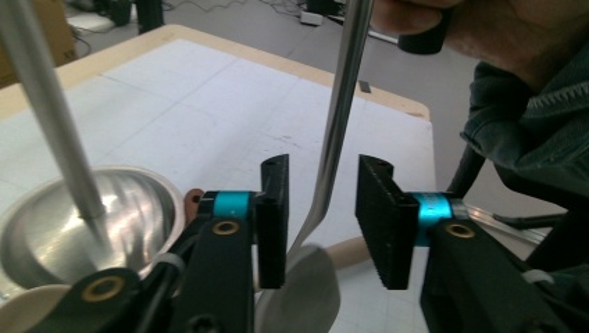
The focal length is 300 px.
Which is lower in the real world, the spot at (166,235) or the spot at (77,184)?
The spot at (166,235)
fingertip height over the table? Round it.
17 centimetres
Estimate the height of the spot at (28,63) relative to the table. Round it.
15 centimetres
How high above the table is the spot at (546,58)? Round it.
21 centimetres
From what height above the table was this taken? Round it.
25 centimetres
